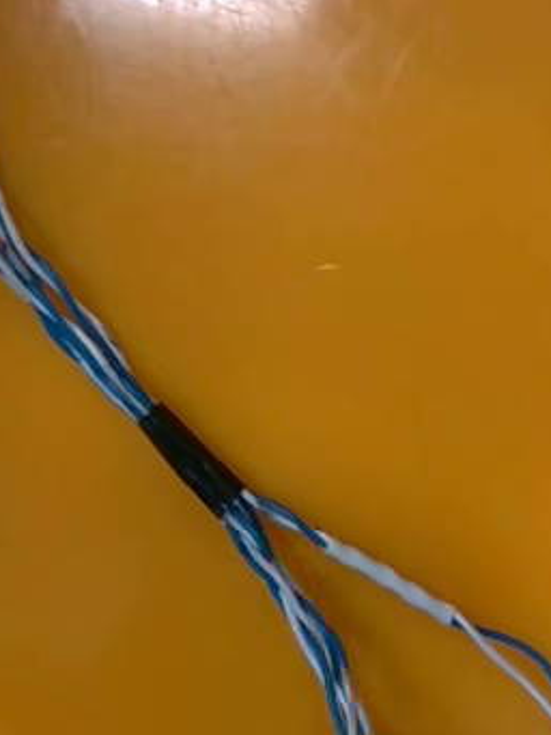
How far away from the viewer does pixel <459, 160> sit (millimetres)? 107 mm
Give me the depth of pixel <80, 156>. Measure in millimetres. 124 mm
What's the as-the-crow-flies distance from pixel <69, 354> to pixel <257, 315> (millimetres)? 30 mm
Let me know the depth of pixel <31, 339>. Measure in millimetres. 133 mm
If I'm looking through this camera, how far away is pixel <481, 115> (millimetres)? 105 mm
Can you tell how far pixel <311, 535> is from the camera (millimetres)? 121 mm
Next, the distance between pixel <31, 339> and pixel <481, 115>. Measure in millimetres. 74 mm
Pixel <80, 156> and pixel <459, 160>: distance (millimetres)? 54 mm
